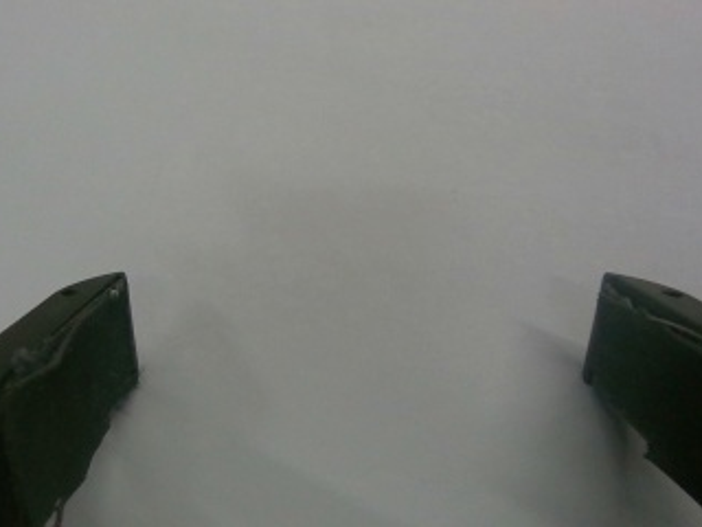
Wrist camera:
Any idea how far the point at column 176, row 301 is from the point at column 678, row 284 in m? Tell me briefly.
About 0.117 m, straight-line.
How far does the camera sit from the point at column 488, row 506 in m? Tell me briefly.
0.086 m from the camera.
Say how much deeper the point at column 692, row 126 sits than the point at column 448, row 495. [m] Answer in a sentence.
The point at column 692, row 126 is farther by 0.066 m.
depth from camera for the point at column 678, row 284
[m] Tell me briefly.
Roughly 0.117 m.
